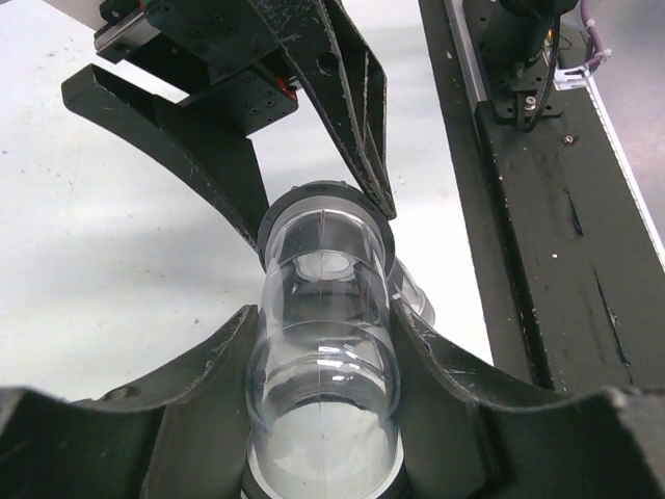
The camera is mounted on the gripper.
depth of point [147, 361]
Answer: It's roughly 337 mm from the lens.
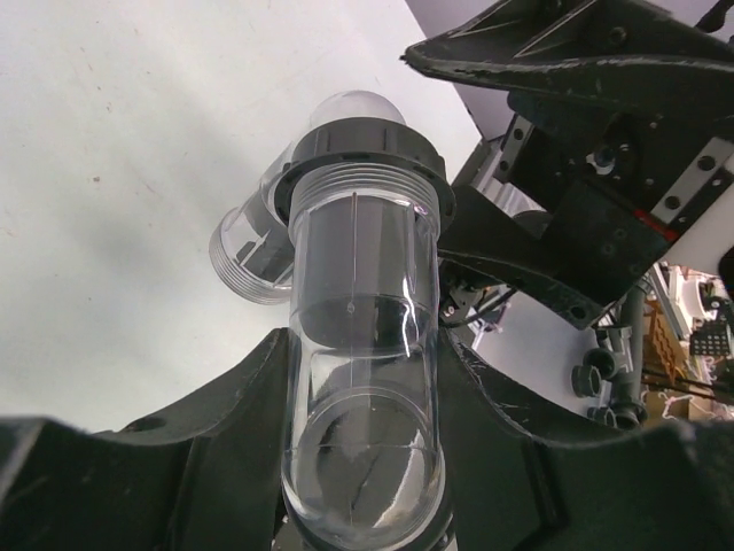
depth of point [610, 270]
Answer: It's roughly 215 mm from the lens.
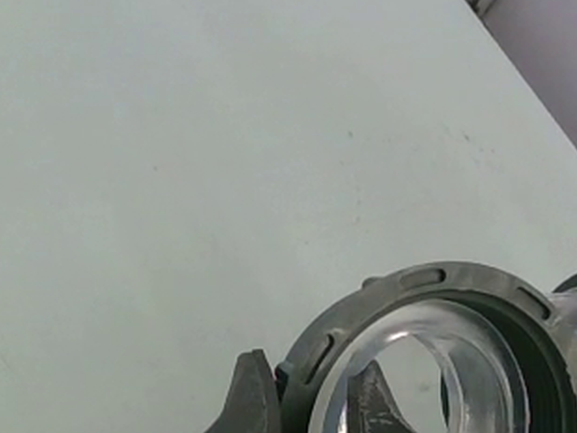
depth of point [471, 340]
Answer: It's roughly 144 mm from the lens.
